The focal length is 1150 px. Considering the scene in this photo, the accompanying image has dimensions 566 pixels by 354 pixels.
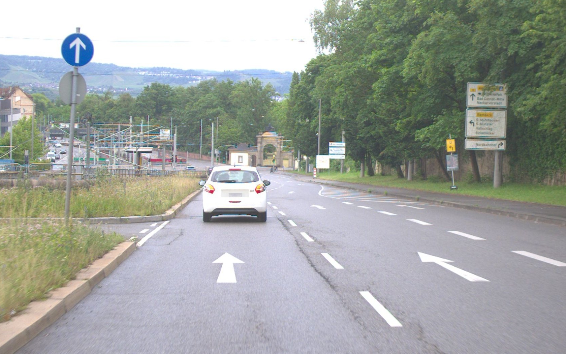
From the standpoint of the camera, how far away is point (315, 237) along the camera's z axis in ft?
77.5

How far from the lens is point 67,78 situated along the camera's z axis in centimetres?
1985

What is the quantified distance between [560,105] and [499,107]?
1584 cm

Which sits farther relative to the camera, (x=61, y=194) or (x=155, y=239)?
(x=61, y=194)

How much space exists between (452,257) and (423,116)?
171 ft

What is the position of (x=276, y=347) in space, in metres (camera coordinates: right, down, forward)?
(-0.06, 1.39, 9.51)

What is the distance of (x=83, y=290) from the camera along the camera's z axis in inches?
488

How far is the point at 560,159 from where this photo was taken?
55.8 m

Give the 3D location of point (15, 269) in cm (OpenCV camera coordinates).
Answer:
(-286, 98, 1235)

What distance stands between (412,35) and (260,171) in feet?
123

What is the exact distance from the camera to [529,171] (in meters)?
61.9

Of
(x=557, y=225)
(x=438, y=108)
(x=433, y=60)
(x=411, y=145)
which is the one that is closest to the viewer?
(x=557, y=225)

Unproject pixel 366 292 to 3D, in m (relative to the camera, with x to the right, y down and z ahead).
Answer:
(0.97, 1.34, 13.52)

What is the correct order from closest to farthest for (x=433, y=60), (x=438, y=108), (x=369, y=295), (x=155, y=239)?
1. (x=369, y=295)
2. (x=155, y=239)
3. (x=433, y=60)
4. (x=438, y=108)

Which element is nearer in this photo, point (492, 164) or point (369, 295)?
point (369, 295)

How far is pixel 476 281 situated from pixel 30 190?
15679 millimetres

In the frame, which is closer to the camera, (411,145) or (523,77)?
(523,77)

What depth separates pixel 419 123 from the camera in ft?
231

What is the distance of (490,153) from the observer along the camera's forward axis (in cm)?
7061

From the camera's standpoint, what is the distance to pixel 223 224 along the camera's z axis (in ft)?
92.8

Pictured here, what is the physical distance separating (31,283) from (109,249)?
5.07m

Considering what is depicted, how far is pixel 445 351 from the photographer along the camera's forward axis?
9.32 metres

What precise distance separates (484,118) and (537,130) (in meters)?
3.23
